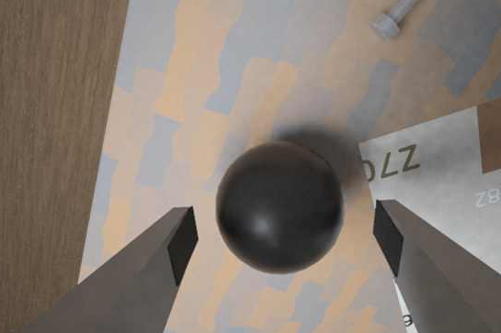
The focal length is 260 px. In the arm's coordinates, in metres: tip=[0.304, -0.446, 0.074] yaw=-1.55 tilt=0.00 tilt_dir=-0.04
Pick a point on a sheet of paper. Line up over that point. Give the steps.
Sheet of paper: pixel (497, 189)
Where the gripper would land: (284, 182)
Error right in the image ≈ 0.117 m
Error up in the image ≈ -0.008 m
Image right, in the arm's axes = (cos(yaw), sin(yaw)) = (cos(-1.55), sin(-1.55)) = (0.021, -1.000)
Image up, in the arm's axes = (-sin(yaw), cos(yaw)) = (1.000, 0.021)
Move = error right × image right + error up × image up = 0.117 × (0.021, -1.000) + (-0.008) × (1.000, 0.021) = (-0.006, -0.117) m
Target = tip + move = (0.304, -0.446) + (-0.006, -0.117) = (0.298, -0.563) m
Distance to move = √((-0.006)² + (-0.117)²) = 0.117 m
Lined up before the move (within 0.02 m)? 0.117 ≥ 0.02, so no
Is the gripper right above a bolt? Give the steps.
Bolt: pixel (389, 21)
Where the gripper would land: (284, 182)
Error right in the image ≈ 0.044 m
Error up in the image ≈ 0.076 m
Image right, in the arm's axes = (cos(yaw), sin(yaw)) = (cos(-1.55), sin(-1.55)) = (0.021, -1.000)
Image up, in the arm's axes = (-sin(yaw), cos(yaw)) = (1.000, 0.021)
Move = error right × image right + error up × image up = 0.044 × (0.021, -1.000) + 0.076 × (1.000, 0.021) = (0.077, -0.042) m
Target = tip + move = (0.304, -0.446) + (0.077, -0.042) = (0.381, -0.488) m
Distance to move = √(0.077² + (-0.042)²) = 0.088 m
Lined up (within 0.02 m)? 0.088 ≥ 0.02, so no
